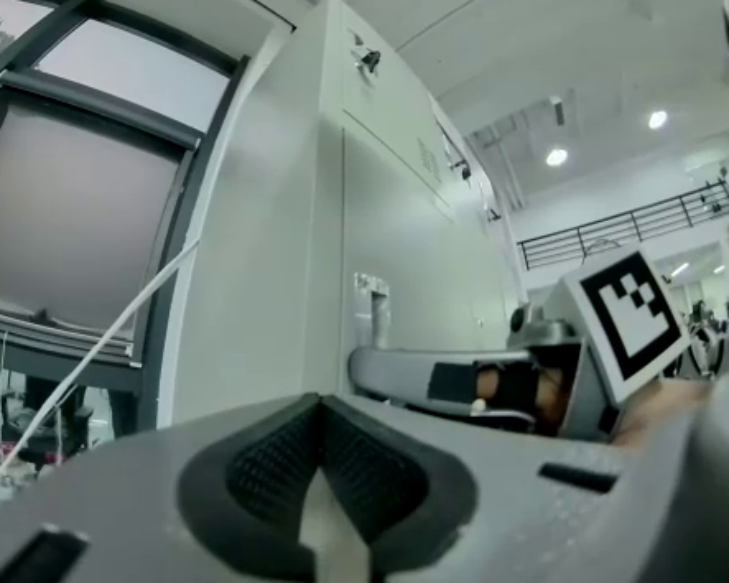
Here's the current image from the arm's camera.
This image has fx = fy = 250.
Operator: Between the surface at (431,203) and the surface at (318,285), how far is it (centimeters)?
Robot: 25.8 cm
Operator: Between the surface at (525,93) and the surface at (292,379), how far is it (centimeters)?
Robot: 196.4 cm
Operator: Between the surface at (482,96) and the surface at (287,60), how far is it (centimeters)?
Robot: 157.5 cm
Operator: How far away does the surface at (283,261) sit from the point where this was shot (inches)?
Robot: 6.7 in
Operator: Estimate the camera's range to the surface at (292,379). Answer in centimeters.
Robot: 14.1 cm
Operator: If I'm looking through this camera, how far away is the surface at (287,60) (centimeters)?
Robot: 32.6 cm
